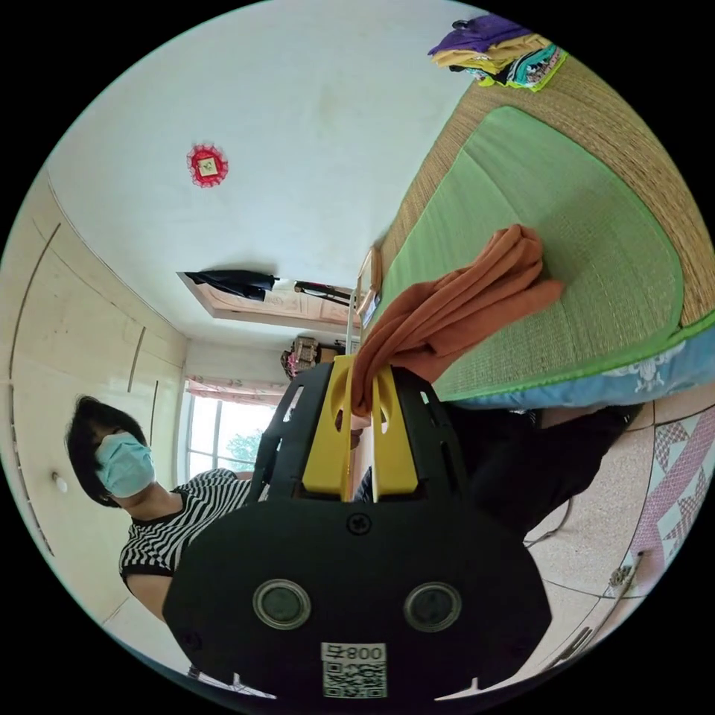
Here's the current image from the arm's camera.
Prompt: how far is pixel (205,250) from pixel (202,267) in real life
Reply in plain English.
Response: Roughly 0.35 m in a straight line.

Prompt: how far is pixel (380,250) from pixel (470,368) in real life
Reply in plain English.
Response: Roughly 1.52 m in a straight line.

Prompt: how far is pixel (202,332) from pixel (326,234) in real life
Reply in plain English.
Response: Roughly 3.91 m in a straight line.

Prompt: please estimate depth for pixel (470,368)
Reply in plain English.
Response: Close to 0.60 m.

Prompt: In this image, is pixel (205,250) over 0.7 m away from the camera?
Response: Yes

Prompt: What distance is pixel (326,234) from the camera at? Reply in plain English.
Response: That's 1.63 m.

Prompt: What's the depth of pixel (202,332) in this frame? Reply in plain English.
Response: I'd say 3.84 m.

